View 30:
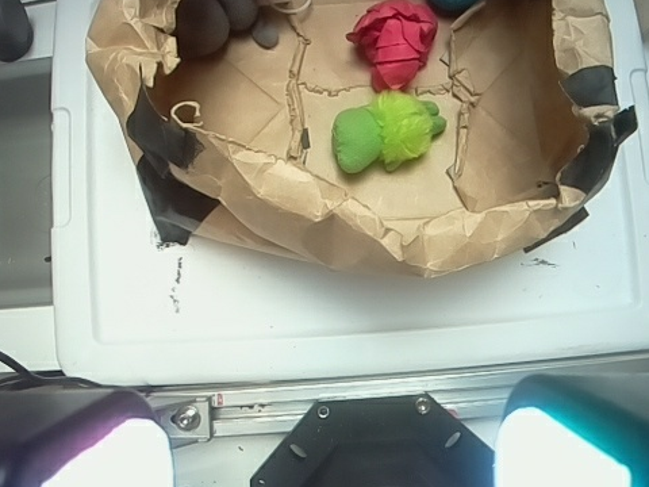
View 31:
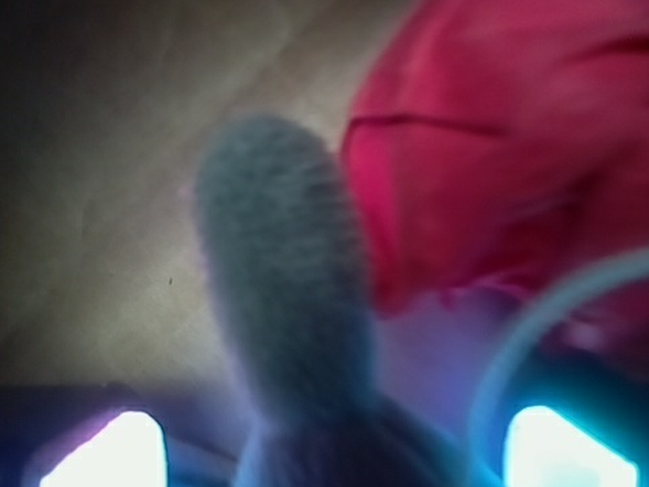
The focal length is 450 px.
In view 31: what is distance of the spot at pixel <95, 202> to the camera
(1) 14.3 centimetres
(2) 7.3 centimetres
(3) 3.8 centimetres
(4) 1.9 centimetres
(2) 7.3 centimetres
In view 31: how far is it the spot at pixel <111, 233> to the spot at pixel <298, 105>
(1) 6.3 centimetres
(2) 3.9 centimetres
(2) 3.9 centimetres
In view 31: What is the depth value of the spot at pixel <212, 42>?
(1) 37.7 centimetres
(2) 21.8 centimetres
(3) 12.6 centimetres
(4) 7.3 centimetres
(4) 7.3 centimetres
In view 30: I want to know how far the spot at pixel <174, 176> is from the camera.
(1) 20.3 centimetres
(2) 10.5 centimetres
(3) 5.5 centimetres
(1) 20.3 centimetres
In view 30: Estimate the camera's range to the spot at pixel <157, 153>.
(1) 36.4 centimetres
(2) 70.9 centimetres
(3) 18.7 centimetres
(3) 18.7 centimetres
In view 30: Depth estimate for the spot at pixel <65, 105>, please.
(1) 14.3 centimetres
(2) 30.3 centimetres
(2) 30.3 centimetres
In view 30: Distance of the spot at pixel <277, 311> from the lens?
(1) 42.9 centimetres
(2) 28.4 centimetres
(2) 28.4 centimetres
